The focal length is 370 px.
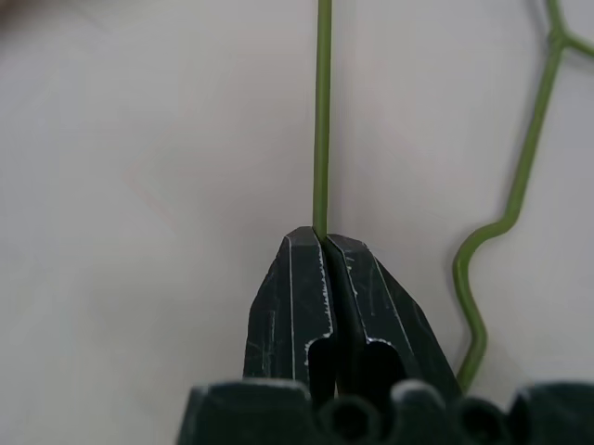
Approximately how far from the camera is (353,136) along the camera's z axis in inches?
4.38

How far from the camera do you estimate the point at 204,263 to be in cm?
10.0

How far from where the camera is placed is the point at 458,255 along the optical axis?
0.109 m

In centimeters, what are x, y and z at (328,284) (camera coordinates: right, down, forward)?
(0.6, 1.2, 6.8)

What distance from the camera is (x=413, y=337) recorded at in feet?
0.199

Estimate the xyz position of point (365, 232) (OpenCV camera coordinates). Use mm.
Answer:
(20, 4, 107)

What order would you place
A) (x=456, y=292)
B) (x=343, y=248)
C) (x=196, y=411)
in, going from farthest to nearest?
(x=456, y=292) → (x=343, y=248) → (x=196, y=411)

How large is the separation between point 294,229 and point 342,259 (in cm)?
3.2

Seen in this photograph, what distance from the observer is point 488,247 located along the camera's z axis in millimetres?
111

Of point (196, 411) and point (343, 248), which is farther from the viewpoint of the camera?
point (343, 248)

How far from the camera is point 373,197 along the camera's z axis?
109 mm

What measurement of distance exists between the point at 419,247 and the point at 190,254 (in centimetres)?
6.5

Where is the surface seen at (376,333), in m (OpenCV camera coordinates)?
(0.013, 0.019, 0.060)

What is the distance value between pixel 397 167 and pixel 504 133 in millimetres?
41

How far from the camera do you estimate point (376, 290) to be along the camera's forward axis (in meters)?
0.067

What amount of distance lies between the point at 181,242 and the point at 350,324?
0.057m

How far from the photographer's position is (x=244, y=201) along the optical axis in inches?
4.12

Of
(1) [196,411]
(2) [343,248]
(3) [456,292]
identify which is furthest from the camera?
(3) [456,292]

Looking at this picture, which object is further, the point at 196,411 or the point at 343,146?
the point at 343,146

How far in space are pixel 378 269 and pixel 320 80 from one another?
0.212 ft

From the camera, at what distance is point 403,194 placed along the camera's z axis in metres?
0.111

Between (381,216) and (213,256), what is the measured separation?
50 mm

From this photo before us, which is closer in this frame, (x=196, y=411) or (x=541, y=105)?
(x=196, y=411)
